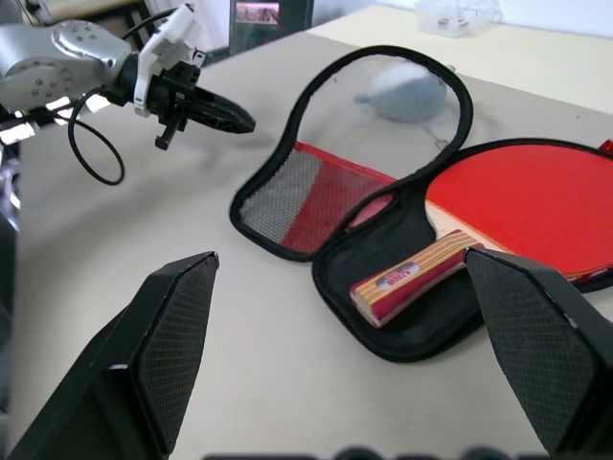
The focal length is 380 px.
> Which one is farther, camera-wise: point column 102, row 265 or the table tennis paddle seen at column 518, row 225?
Point column 102, row 265.
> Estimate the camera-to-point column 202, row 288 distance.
Approximately 9.3 cm.
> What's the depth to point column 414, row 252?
Approximately 28.6 cm.
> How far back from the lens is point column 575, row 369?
Approximately 6.3 cm.
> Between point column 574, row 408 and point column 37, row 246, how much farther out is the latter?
Approximately 31.5 cm.
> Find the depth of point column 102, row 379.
Approximately 5.8 cm.
